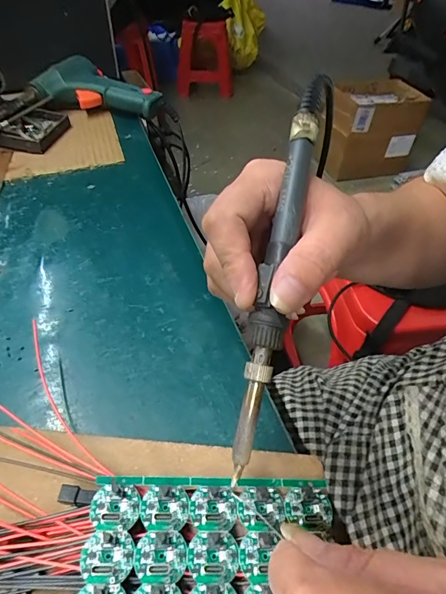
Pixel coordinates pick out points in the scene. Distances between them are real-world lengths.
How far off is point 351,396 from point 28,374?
0.271m

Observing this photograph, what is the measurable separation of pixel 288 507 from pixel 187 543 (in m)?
0.048

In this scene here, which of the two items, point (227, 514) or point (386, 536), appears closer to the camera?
point (227, 514)

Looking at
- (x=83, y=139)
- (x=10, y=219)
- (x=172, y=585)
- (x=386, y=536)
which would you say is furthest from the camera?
(x=83, y=139)

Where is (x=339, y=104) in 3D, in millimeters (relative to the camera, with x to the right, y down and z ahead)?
(512, -848, 1710)

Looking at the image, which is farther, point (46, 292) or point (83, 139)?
point (83, 139)

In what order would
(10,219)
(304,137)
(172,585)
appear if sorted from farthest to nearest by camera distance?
(10,219), (304,137), (172,585)

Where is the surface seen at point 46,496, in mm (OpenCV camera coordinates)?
(-87, 99, 192)

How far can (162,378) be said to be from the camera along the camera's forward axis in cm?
24.1

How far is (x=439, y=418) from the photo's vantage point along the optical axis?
286 millimetres

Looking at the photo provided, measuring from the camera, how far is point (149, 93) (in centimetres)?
47.3

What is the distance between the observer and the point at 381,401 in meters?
0.338

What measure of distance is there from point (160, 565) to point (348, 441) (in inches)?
8.04

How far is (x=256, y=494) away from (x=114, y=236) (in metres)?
0.237

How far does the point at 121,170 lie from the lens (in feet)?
1.322

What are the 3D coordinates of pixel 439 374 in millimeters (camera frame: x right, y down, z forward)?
(180, 65, 321)

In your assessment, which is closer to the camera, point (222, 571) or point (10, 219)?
point (222, 571)

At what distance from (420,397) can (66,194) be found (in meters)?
0.368

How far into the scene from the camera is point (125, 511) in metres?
0.172

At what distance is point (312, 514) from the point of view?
17.8 centimetres

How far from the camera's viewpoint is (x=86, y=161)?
0.411 metres

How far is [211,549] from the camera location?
0.543 ft

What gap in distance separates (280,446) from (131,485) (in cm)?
8.0
